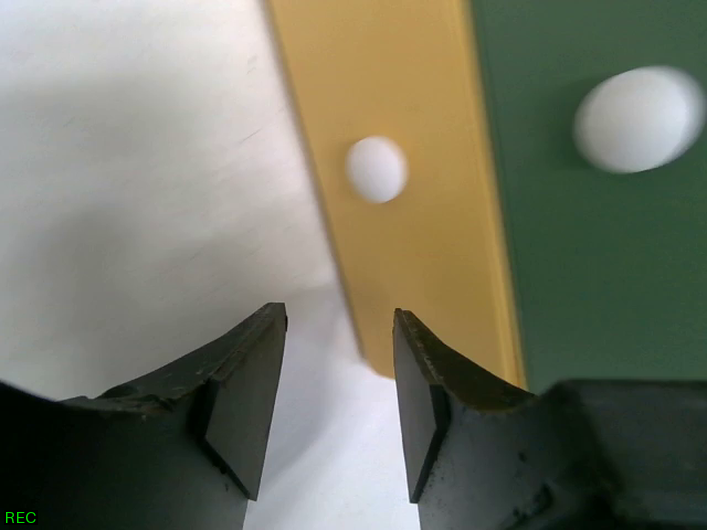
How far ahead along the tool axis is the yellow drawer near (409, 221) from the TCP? Approximately 24 mm
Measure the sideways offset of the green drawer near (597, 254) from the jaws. 70 mm to the right
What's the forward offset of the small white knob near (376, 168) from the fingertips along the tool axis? Approximately 33 mm
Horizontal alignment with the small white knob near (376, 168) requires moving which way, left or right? Right
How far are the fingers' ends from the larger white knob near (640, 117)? Approximately 101 mm
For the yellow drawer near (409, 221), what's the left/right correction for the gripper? 25 mm to the right
